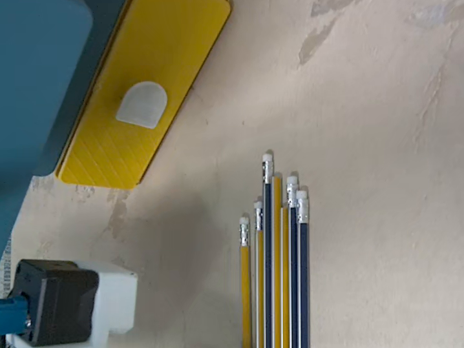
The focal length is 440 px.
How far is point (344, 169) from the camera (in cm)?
26.2
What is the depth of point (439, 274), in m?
0.22
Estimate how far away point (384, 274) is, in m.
0.24
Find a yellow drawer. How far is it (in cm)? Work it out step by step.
Pixel: (178, 11)
Edges: (102, 65), (182, 100)
Apparent size = √((182 − 102)² + (100 − 65)²) = 87 px
True size ≈ 6.7 cm
Distance = focal length × true size / apparent size = 440 × 6.7 / 87 = 33.9 cm
